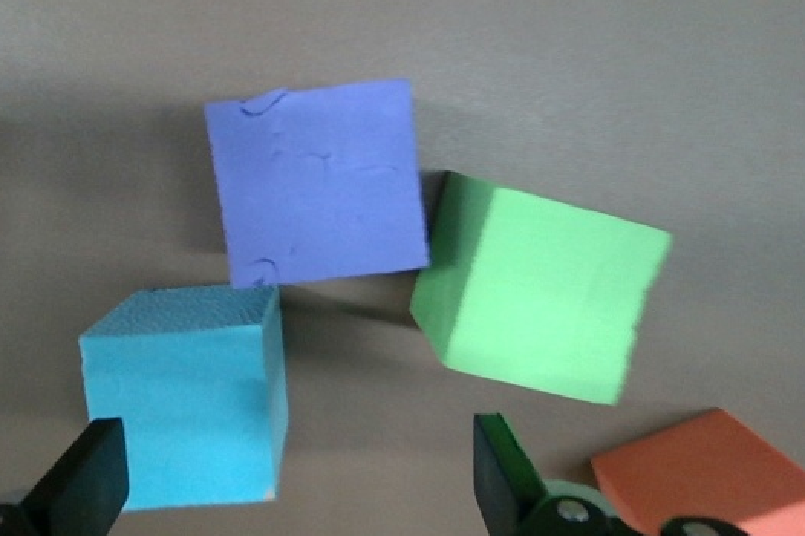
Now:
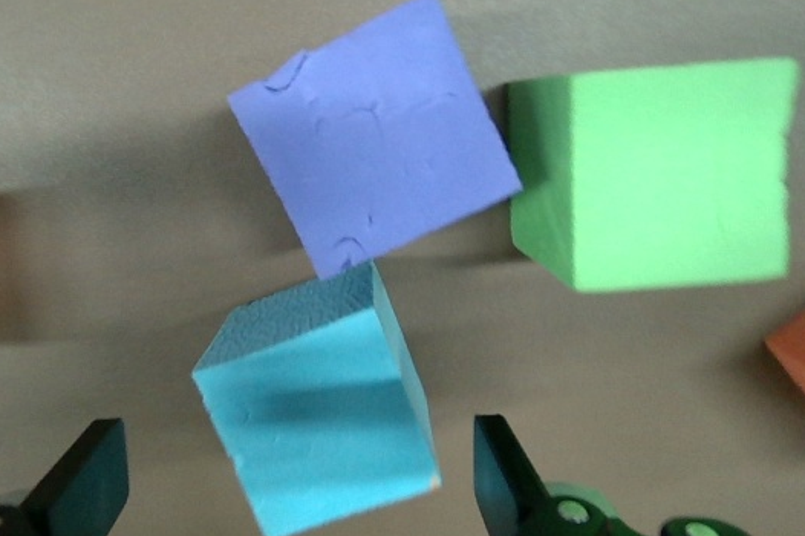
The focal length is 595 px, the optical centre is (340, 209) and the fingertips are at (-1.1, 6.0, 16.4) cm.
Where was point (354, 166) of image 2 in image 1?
[294, 200]
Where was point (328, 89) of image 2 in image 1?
[294, 128]
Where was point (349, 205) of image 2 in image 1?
[278, 233]
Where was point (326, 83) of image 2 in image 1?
[294, 123]
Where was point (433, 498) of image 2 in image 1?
[266, 510]
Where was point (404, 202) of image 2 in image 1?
[326, 246]
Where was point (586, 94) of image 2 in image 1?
[504, 205]
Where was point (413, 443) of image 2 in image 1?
[261, 457]
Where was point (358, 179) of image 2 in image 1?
[294, 213]
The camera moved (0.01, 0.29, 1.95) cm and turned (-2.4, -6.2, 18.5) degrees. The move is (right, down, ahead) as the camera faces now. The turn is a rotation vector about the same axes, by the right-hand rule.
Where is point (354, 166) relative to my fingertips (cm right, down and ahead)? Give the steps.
In image 1: (294, 200)
Lens distortion: small
Without the rotation = (294, 200) rotated by (2.4, 6.2, -18.5) degrees = (353, 180)
Parallax in y = 180 − 166 = 14 px
Pixels from centre = 180 − 209 = -29 px
Depth = (focal length × move down − pixels from centre × move ahead) ÷ parallax = (595 × 0.29 − (-29) × 1.95) ÷ 14 = (172.55 − (-56.55)) ÷ 14 = 229.1 ÷ 14 = 16.4 cm
Right of the camera = (x − centre x) × depth ÷ focal length = (354 − 340) × 16.4 ÷ 595 = 0.4 cm
Down from the camera = (y − centre y) × depth ÷ focal length = (166 − 209) × 16.4 ÷ 595 = -1.2 cm
From the fingertips = (right, down, depth) − fingertips = (0.4, -1.2, 16.4) − (-1.1, 6.0, 16.4) = (1.5, -7.2, 0.0) cm
Would closing now pinch that exact spot? no
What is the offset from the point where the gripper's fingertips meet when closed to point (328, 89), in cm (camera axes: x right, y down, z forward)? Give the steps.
In image 1: (294, 128)
Lens distortion: small
Without the rotation = (294, 128) rotated by (2.4, 6.2, -18.5) degrees = (330, 112)
Parallax in y = 112 − 89 = 23 px
Pixels from centre = 112 − 209 = -97 px
Depth = (focal length × move down − pixels from centre × move ahead) ÷ parallax = (595 × 0.29 − (-97) × 1.95) ÷ 23 = (172.55 − (-189.15)) ÷ 23 = 361.7 ÷ 23 = 15.7 cm
Right of the camera = (x − centre x) × depth ÷ focal length = (328 − 340) × 15.7 ÷ 595 = -0.3 cm
Down from the camera = (y − centre y) × depth ÷ focal length = (89 − 209) × 15.7 ÷ 595 = -3.2 cm
From the fingertips = (right, down, depth) − fingertips = (-0.3, -3.2, 15.7) − (-1.1, 6.0, 16.4) = (0.8, -9.2, -0.7) cm
Would closing now pinch that exact spot? no
